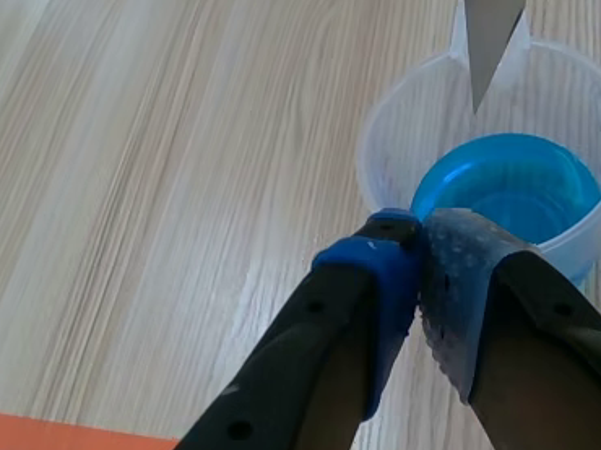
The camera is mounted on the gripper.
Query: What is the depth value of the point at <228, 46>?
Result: 429 millimetres
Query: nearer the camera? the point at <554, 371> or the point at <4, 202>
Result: the point at <554, 371>
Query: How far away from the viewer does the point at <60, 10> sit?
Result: 522 millimetres
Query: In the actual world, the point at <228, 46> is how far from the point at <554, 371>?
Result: 382 millimetres
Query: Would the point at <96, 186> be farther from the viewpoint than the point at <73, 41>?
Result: no
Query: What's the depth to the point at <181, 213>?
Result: 373 millimetres
